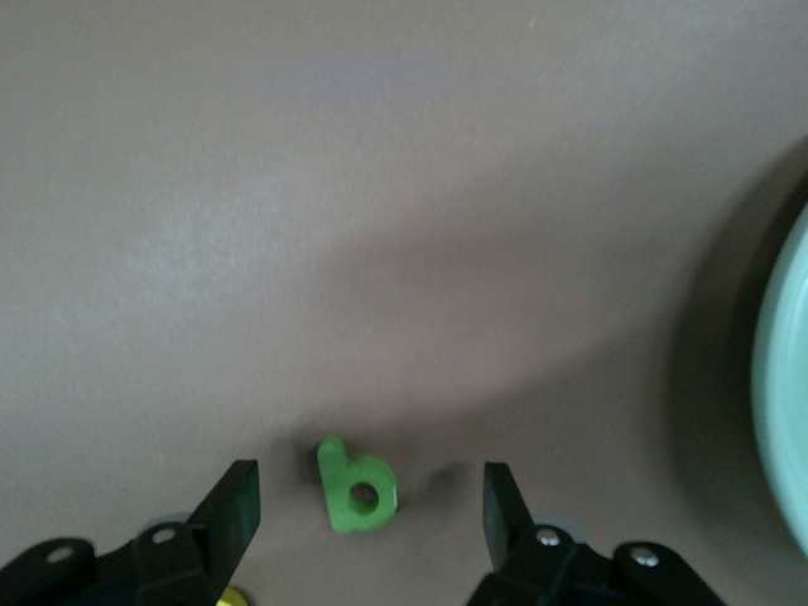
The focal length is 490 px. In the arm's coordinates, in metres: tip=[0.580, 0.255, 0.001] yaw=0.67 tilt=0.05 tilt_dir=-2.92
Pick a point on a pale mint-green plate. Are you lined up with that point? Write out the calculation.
Pale mint-green plate: pixel (780, 340)
Spot straight below the gripper: (374, 482)
Offset right in the image ≈ 0.115 m
Offset up in the image ≈ 0.052 m
Image right, in the arm's axes = (cos(yaw), sin(yaw)) = (cos(0.67), sin(0.67)) = (0.784, 0.621)
Image up, in the arm's axes = (-sin(yaw), cos(yaw)) = (-0.621, 0.784)
Move = offset right × image right + offset up × image up = 0.115 × (0.784, 0.621) + 0.052 × (-0.621, 0.784) = (0.058, 0.112) m
Goal = tip + move = (0.580, 0.255) + (0.058, 0.112) = (0.638, 0.367) m
Length of the move = √(0.058² + 0.112²) = 0.126 m
Lined up (within 0.02 m)? 0.126 ≥ 0.02, so no
